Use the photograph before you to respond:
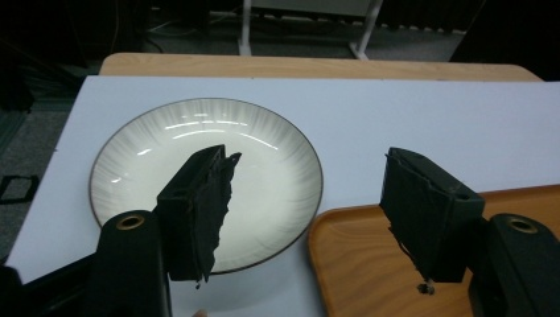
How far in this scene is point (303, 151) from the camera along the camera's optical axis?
269 millimetres

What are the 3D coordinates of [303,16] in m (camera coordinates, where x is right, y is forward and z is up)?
(0.168, 2.088, 1.040)

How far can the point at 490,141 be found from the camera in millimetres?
368

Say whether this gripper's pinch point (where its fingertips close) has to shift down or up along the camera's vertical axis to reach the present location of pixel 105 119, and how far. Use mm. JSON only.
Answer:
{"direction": "up", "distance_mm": 43}

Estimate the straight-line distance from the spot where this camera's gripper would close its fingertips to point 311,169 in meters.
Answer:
0.14

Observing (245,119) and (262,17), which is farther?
(262,17)

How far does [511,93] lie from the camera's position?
0.47 metres

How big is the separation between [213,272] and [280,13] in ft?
7.08

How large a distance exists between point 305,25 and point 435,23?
43.64 inches

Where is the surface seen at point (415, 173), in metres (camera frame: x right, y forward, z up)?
(0.040, 0.085, -0.004)

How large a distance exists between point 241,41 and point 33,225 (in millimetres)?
1635

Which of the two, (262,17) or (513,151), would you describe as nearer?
(513,151)

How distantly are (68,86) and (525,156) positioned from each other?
1.44 meters

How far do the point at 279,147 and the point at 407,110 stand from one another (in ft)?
0.70

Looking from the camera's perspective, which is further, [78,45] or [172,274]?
[78,45]

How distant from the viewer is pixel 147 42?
1591mm

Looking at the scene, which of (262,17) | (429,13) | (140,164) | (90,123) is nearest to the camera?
(140,164)

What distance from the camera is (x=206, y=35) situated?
160.1 cm

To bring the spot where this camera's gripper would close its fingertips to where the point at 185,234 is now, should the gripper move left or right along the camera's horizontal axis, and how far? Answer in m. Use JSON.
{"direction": "left", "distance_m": 0.034}

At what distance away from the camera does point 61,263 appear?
0.20 m

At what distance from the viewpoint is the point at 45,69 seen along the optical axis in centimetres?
107.8

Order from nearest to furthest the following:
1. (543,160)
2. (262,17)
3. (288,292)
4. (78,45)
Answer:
(288,292) → (543,160) → (78,45) → (262,17)

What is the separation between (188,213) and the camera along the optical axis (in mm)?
70

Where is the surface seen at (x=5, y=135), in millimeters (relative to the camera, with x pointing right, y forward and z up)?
(-1006, 1045, 86)

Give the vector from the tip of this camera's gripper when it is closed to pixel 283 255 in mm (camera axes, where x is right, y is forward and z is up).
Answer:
(-7, 113, -74)

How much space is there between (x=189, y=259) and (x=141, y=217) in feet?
0.05

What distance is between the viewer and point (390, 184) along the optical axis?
0.323 feet
